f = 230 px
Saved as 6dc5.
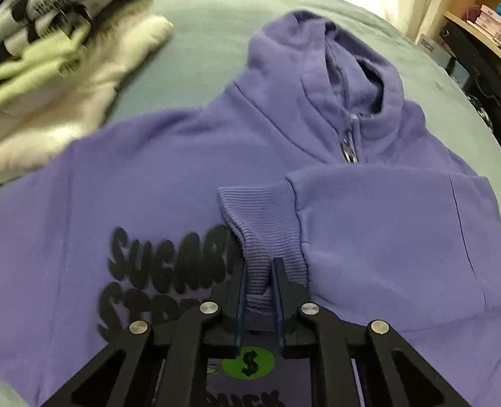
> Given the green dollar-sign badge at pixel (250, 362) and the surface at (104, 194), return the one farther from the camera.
The surface at (104, 194)
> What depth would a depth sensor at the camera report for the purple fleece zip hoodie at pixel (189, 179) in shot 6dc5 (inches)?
6 inches
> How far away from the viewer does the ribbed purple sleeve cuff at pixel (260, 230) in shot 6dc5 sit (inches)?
5 inches
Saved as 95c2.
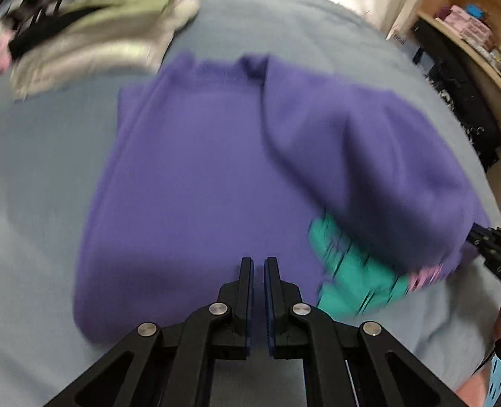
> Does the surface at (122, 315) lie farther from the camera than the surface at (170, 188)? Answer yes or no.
No
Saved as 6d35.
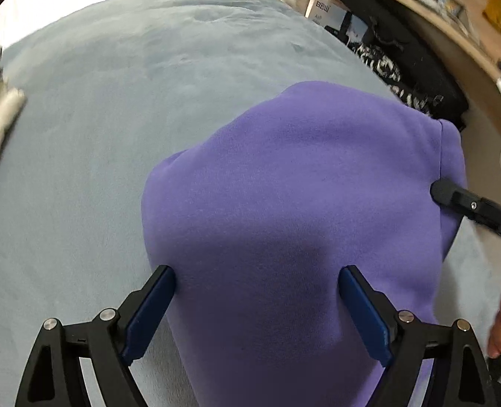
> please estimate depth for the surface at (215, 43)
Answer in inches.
15 inches
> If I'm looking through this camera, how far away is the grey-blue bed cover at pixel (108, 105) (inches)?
11 inches
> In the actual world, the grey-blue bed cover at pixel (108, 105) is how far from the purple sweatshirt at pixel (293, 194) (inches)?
12 inches
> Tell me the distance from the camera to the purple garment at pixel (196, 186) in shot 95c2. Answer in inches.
7 inches
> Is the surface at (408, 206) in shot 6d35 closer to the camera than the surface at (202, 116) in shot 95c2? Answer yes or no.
Yes
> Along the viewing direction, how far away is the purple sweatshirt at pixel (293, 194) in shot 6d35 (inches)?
5 inches
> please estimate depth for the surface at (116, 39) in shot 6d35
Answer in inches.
14 inches
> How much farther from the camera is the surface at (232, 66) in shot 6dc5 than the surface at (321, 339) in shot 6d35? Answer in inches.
6 inches
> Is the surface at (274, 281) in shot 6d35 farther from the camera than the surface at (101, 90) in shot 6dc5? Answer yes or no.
No
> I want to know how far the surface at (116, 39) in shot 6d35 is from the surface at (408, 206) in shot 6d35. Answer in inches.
24 inches
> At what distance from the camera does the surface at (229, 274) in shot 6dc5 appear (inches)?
5 inches
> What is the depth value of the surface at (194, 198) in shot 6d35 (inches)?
5 inches
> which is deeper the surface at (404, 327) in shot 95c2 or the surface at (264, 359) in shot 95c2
The surface at (404, 327) in shot 95c2
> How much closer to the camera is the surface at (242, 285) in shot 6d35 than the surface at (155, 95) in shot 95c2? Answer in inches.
4 inches
